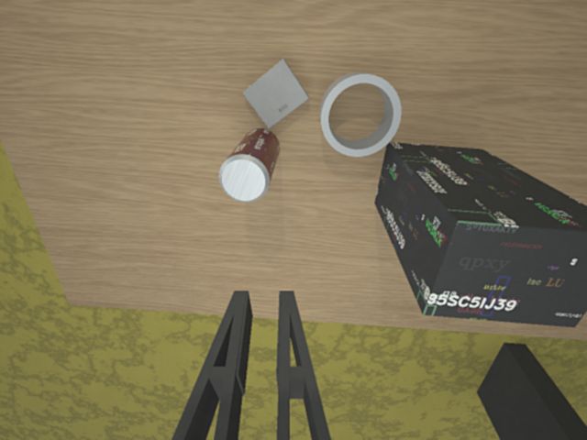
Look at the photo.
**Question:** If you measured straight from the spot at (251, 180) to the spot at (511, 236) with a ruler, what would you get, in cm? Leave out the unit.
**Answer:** 22.7

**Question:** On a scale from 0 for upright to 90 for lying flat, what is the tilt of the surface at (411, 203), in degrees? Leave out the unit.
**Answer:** 0

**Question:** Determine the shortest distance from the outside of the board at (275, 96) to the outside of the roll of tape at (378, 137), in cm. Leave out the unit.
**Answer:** 1.7

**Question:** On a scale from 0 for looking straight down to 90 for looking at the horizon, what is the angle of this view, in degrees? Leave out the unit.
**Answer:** 29

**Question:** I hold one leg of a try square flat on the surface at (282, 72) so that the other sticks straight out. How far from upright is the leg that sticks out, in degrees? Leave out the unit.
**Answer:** 0

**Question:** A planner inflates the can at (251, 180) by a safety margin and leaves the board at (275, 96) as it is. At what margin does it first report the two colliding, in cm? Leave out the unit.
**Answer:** 0.5

